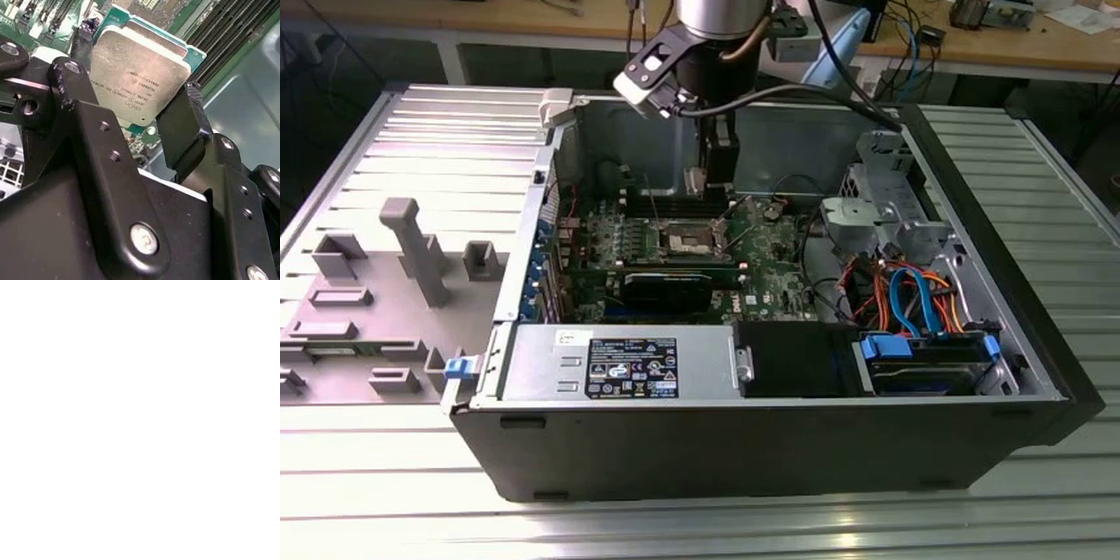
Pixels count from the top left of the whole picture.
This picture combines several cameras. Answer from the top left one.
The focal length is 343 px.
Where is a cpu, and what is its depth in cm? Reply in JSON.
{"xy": [137, 79], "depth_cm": 14.4}
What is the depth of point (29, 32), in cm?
23.8
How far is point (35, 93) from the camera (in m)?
0.109
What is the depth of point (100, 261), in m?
0.062
